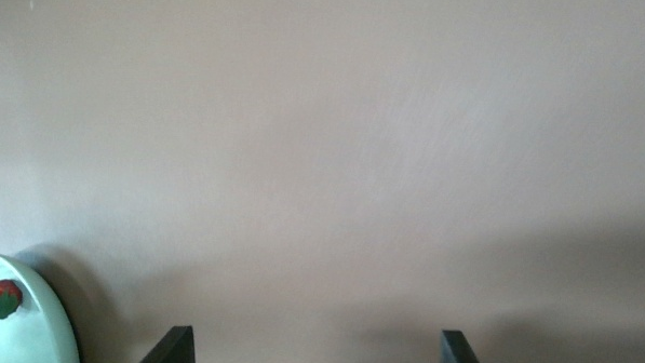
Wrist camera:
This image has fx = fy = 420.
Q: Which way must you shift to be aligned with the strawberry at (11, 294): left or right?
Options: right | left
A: left
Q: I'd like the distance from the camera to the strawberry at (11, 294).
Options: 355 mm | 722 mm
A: 355 mm
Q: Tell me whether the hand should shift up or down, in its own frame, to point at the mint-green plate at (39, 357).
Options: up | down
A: down
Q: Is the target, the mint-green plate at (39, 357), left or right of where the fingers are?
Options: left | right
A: left
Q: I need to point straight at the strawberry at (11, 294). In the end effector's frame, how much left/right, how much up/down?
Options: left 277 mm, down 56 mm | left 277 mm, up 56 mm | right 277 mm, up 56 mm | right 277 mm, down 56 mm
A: left 277 mm, down 56 mm
